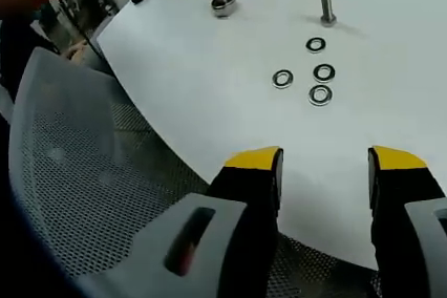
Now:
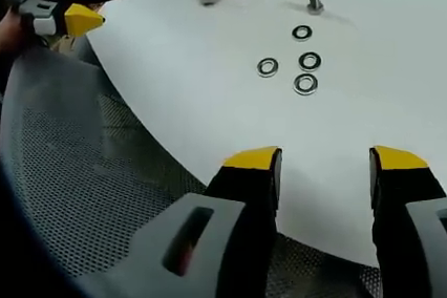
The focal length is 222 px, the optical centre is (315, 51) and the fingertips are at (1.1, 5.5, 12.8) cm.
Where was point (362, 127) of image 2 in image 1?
[371, 134]
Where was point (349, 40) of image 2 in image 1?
[362, 51]
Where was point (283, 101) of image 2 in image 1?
[297, 112]
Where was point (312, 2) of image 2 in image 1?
[325, 15]
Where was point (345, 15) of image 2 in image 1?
[357, 25]
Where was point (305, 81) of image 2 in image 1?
[319, 92]
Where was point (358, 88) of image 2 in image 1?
[370, 98]
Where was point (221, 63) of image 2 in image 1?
[236, 75]
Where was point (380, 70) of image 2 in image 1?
[391, 80]
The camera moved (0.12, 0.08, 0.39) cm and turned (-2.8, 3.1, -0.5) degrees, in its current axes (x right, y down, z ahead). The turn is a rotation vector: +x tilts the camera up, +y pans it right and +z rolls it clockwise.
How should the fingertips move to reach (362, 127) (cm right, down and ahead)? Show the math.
Same point in image 1: (371, 134)
Lens distortion: small
With the camera's turn undone = (371, 134) rotated by (2.8, -3.1, 0.5) degrees = (357, 121)
Disparity in y = 121 - 127 = -6 px, too small to triangulate
Estimated depth ≈ 15.2 cm
Right of the camera ≈ 3.4 cm
Down from the camera ≈ 5.5 cm
From the fingertips = (right, down, depth) - fingertips = (3.4, 5.5, 15.2) - (1.1, 5.5, 12.8) = (2.3, 0.0, 2.4) cm
If I closed now, would that point be between the fingertips? no
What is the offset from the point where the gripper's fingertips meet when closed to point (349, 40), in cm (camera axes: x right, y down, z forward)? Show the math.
Same point in image 1: (362, 51)
Lens distortion: small
With the camera's turn undone = (362, 51) rotated by (2.8, -3.1, 0.5) degrees = (350, 41)
Disparity in x = 350 - 349 = 1 px, too small to triangulate
Estimated depth ≈ 20.4 cm
Right of the camera = (x - centre x) × depth / focal length = (349 - 315) × 20.4 / 222 = 3.1 cm
Down from the camera = (y - centre y) × depth / focal length = (40 - 51) × 20.4 / 222 = -1.0 cm
From the fingertips = (right, down, depth) - fingertips = (3.1, -1.0, 20.4) - (1.1, 5.5, 12.8) = (2.0, -6.5, 7.6) cm
If I closed now, would that point be between the fingertips? no
